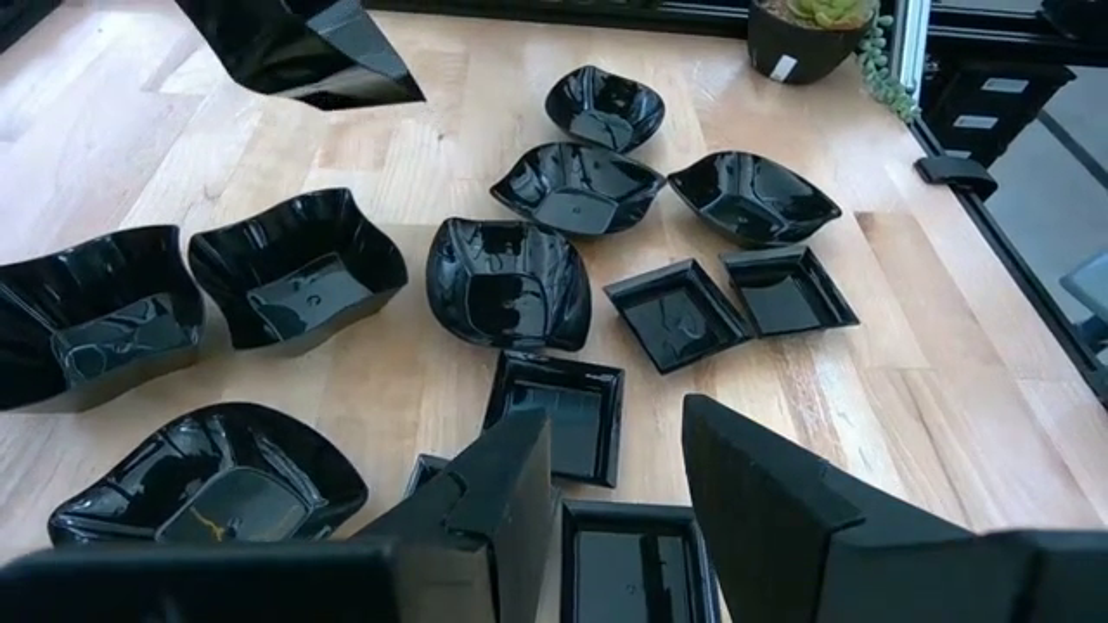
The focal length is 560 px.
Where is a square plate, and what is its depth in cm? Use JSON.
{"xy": [790, 296], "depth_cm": 33.3}
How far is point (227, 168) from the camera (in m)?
0.363
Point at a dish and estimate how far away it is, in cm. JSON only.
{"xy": [509, 296], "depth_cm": 29.5}
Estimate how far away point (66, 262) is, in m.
0.268
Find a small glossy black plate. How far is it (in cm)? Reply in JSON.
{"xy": [682, 319], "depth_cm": 31.2}
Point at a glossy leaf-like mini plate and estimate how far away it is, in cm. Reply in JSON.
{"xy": [759, 205], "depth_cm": 36.8}
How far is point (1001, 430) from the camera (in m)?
0.292
